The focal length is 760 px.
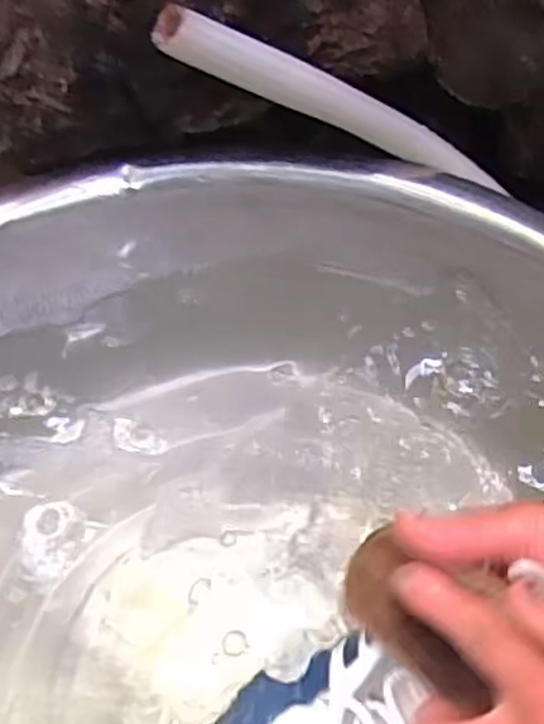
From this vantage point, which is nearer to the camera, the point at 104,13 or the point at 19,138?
the point at 104,13

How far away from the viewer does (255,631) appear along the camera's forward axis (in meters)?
0.430

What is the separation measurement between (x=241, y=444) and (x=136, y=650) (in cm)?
13.1

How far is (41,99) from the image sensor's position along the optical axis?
476 millimetres

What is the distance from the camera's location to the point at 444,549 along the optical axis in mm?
322

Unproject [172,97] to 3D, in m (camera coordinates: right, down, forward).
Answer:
(-0.058, -0.158, 0.464)

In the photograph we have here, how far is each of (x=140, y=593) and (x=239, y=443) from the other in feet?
0.344

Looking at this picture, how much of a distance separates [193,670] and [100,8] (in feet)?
1.207

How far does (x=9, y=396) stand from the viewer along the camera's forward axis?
0.520 metres

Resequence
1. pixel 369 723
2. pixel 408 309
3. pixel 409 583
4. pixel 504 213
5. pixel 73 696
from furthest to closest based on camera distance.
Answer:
pixel 408 309, pixel 504 213, pixel 73 696, pixel 369 723, pixel 409 583

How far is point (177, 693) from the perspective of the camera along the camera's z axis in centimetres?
42.3

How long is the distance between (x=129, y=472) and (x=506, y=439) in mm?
241

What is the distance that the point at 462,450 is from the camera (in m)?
0.472

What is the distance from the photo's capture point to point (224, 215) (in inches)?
21.28

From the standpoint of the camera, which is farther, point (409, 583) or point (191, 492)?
point (191, 492)

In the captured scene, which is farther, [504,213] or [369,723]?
[504,213]

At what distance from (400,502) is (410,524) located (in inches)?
5.07

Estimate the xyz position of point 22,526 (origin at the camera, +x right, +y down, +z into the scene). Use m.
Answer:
(-0.150, 0.100, 0.482)

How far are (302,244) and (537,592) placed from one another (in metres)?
0.312

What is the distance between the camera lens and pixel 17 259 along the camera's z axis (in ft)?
1.768

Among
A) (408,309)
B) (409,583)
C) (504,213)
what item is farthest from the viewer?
(408,309)

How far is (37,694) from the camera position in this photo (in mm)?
422

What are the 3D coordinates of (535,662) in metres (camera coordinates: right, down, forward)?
(0.098, 0.112, 0.275)
